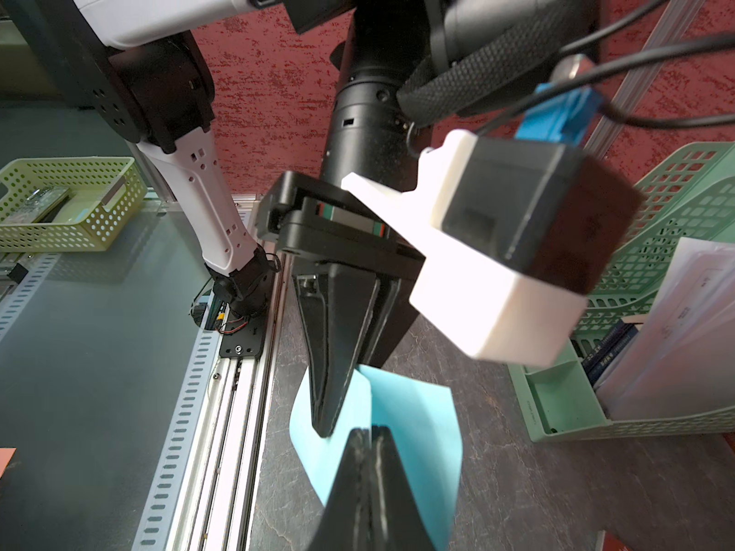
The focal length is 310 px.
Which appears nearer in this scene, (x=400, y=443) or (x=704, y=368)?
(x=400, y=443)

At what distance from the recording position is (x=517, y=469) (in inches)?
17.81

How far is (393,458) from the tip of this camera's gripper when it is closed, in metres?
0.018

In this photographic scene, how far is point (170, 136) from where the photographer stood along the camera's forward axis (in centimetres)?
30.5

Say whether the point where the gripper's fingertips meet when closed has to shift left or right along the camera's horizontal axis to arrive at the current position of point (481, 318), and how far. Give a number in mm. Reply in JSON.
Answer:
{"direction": "right", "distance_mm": 24}

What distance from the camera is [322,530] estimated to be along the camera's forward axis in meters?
0.061

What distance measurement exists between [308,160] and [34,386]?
0.615 metres

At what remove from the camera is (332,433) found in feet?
0.472

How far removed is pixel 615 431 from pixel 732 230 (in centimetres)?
34.5

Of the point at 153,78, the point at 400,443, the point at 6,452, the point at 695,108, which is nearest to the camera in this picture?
the point at 400,443

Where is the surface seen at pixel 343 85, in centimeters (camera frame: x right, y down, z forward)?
(-1.2, -9.1, 15.7)

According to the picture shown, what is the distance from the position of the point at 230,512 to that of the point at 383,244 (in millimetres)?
461

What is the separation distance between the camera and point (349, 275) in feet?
0.421

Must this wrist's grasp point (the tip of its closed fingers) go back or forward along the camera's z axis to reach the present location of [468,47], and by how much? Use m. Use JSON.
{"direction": "forward", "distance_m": 0.028}

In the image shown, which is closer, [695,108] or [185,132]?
[185,132]

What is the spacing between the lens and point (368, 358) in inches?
5.56

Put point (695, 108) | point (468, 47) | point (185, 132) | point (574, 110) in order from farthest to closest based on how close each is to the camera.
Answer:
point (695, 108)
point (185, 132)
point (468, 47)
point (574, 110)

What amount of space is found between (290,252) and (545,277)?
9.4 centimetres

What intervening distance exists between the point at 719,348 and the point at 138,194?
1.037 metres

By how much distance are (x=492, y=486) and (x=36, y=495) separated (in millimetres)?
620

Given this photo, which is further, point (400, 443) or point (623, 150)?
point (623, 150)

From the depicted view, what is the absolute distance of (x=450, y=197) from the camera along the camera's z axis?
0.084 meters

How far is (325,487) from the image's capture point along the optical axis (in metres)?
0.142

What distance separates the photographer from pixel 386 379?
0.115 meters

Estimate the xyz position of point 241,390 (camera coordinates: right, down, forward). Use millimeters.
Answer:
(-205, 174, 507)

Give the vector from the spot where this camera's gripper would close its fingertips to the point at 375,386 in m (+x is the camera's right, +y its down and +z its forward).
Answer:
(0.002, -0.011, 0.018)

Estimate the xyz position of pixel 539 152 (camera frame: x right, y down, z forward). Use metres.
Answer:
(0.035, -0.023, 0.063)
